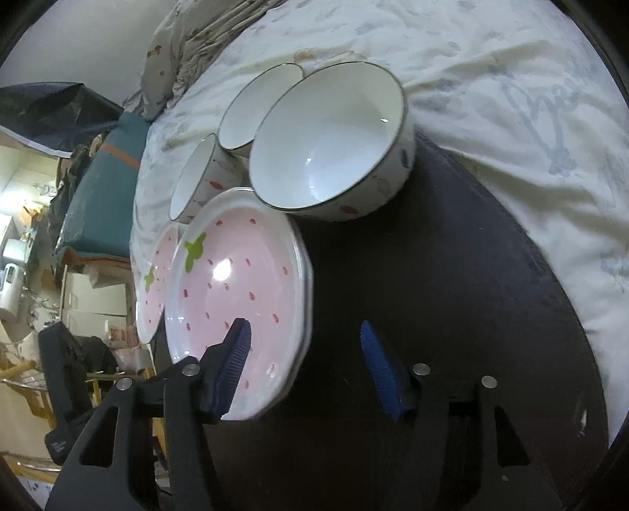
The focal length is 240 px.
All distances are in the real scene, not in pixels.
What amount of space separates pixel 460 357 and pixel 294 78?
0.27 meters

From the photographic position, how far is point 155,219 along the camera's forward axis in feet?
1.39

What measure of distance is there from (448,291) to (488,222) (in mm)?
48

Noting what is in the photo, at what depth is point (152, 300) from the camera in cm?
36.4

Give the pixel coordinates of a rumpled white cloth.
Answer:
(511, 98)

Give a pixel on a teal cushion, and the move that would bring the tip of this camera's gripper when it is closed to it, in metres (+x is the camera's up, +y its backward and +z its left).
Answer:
(105, 188), offset (0.247, -0.373, 0.577)

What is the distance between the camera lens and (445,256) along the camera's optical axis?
0.409 ft

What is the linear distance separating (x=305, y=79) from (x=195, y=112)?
0.44 m

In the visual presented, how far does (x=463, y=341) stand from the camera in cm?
10.8

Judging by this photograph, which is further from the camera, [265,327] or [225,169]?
[225,169]

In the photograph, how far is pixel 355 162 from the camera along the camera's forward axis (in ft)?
0.53

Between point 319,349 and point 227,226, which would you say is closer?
point 319,349

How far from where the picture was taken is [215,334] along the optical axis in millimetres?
230

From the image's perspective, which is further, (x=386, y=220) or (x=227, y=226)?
(x=227, y=226)

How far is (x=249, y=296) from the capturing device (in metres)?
0.21

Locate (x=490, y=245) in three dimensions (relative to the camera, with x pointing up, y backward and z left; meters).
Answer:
(0.009, -0.108, -0.106)

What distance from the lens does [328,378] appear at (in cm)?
15.4

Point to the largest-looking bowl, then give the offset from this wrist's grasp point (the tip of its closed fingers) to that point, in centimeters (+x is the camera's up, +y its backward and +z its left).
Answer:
(330, 142), offset (12.8, -4.1, -1.9)

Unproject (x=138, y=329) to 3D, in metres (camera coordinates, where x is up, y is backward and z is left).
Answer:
(-0.112, -0.321, 0.274)

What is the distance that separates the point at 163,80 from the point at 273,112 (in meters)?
1.03
